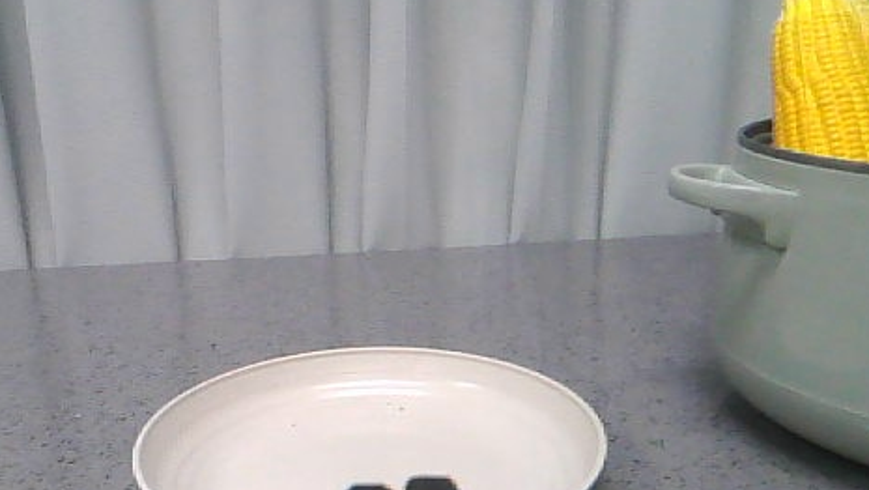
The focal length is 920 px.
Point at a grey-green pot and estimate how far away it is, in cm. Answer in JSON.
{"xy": [868, 288], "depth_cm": 36.5}
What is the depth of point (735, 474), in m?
0.412
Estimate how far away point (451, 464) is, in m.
0.412
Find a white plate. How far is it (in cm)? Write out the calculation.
Location: (249, 462)
Edge pixels: (139, 485), (603, 432)
Apparent size = sqrt((603 - 139)**2 + (485 - 432)**2) = 467 px
Actual size ~ 19.1 cm
Depth = focal length * actual size / apparent size = 920 * 19.1 / 467 = 37.6 cm
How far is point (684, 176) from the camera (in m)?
0.417
